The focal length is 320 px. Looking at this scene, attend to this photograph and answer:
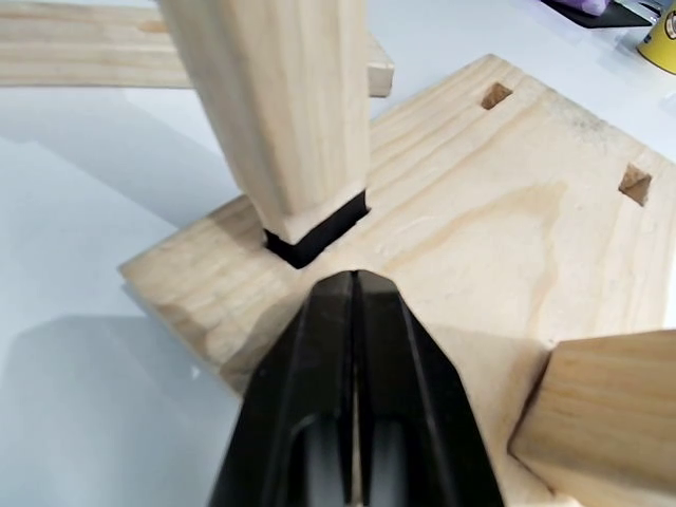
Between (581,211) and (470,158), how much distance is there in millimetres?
51

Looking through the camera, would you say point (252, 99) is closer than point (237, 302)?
Yes

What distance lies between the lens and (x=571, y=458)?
0.075 metres

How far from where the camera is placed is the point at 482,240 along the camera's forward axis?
12.1cm

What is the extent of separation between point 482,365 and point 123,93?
214mm

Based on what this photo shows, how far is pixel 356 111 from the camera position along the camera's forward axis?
0.079m

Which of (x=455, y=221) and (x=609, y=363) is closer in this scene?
(x=609, y=363)

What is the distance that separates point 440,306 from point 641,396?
51 millimetres

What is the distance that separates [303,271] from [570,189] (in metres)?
0.126

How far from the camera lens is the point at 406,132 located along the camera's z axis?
14.5 centimetres

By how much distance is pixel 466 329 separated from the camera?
10.3 cm

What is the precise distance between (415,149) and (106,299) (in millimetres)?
133

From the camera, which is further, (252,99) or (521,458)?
(521,458)

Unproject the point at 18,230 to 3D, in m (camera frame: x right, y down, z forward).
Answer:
(-0.121, -0.014, 0.118)

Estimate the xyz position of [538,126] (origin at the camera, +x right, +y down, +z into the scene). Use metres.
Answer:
(0.099, -0.072, 0.162)

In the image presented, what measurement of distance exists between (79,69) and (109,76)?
0.013m

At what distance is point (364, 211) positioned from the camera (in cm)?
11.6

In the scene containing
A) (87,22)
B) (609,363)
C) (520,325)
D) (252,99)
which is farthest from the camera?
(87,22)

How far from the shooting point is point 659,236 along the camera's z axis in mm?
137

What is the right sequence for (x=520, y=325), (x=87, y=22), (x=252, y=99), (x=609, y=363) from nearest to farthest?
1. (x=252, y=99)
2. (x=609, y=363)
3. (x=520, y=325)
4. (x=87, y=22)

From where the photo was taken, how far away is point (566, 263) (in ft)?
0.400

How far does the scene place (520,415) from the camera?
93 millimetres

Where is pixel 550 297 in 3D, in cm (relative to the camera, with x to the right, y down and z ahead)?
(7.4, 1.0, 11.4)
